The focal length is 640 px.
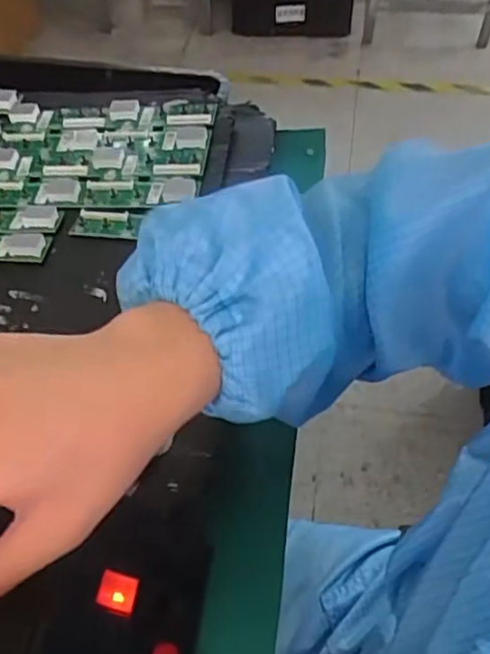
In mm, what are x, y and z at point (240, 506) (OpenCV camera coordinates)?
(-3, 112, 389)

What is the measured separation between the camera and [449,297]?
34.9 centimetres

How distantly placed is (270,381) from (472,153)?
155 millimetres

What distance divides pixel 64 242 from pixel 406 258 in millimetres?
309

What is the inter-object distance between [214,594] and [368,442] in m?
0.872

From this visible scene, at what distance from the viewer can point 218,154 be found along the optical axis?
57.6cm

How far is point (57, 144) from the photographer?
0.607 meters

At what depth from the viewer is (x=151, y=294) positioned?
292 millimetres

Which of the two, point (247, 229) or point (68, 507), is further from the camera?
point (247, 229)

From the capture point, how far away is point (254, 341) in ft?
0.854

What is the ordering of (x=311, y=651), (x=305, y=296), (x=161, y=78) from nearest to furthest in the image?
(x=305, y=296), (x=311, y=651), (x=161, y=78)

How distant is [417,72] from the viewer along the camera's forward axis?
2133 mm

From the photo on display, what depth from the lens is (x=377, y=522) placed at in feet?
4.073

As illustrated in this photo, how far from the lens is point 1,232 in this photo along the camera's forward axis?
526mm

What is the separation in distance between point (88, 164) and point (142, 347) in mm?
362

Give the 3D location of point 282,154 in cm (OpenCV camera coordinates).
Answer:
(3.3, -15.1, 58.9)

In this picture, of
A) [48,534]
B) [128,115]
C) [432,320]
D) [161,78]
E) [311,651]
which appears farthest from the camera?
[161,78]

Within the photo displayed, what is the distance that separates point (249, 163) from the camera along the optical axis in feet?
1.894

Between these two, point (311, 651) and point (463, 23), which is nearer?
point (311, 651)

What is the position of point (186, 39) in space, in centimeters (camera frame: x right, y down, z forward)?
(-20.7, -98.1, 229.4)

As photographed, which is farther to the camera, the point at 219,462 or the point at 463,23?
the point at 463,23

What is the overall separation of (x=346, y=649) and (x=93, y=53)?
6.898 ft

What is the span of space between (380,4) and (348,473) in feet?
5.322
